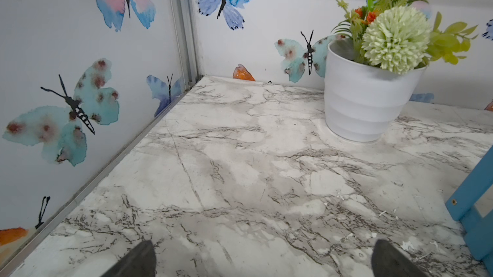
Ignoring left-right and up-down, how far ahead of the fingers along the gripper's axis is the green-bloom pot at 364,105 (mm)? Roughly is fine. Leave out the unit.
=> 200
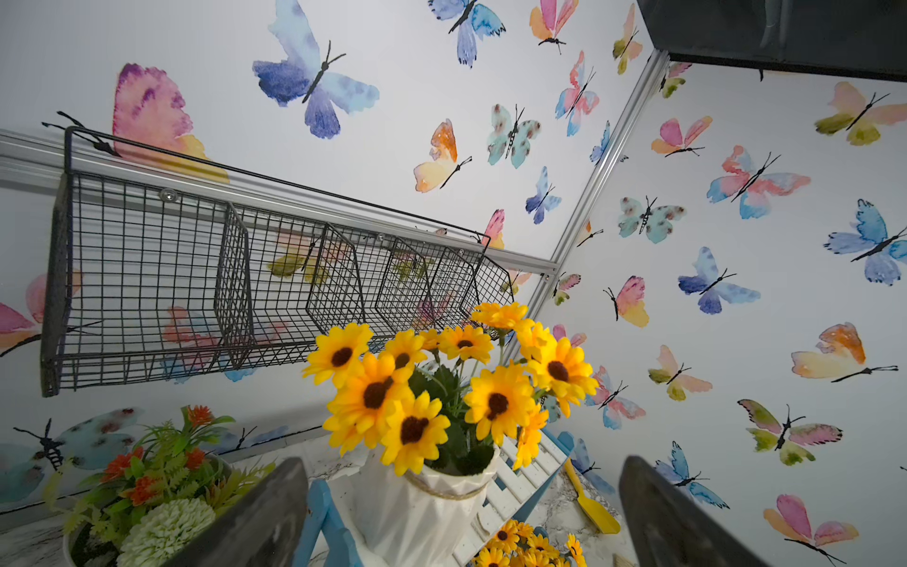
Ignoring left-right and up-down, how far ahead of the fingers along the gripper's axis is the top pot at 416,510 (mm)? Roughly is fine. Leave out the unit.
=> 56
